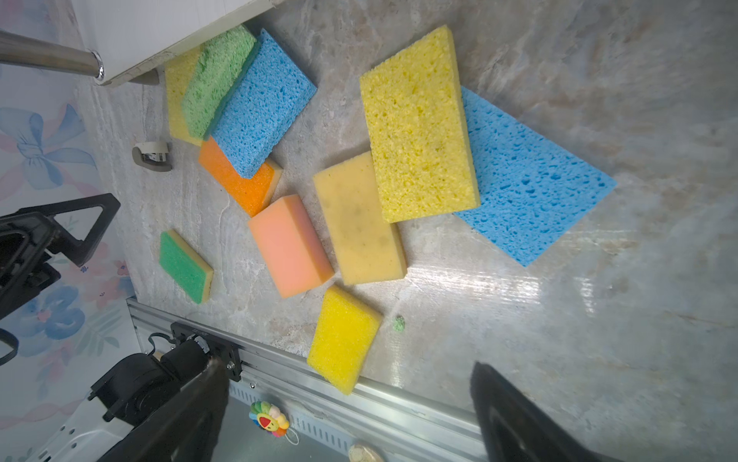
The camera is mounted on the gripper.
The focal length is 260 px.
Operator: which closer to fingertip, the orange sponge at <252, 191> or the blue sponge at <539, 186>
Robot: the blue sponge
Operator: Looking at the image, is the yellow sponge at <411, 89> situated on the gripper's left or right?
Robot: right
